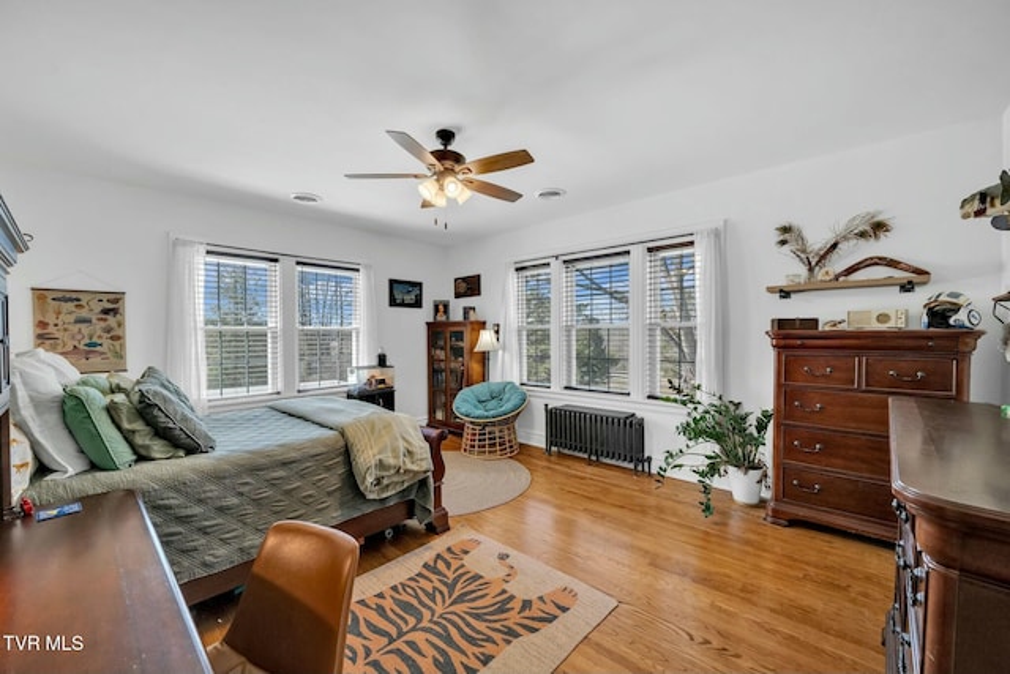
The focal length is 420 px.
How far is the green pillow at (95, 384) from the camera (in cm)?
235.4
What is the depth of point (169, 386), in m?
2.50
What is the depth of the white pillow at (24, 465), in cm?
148.6
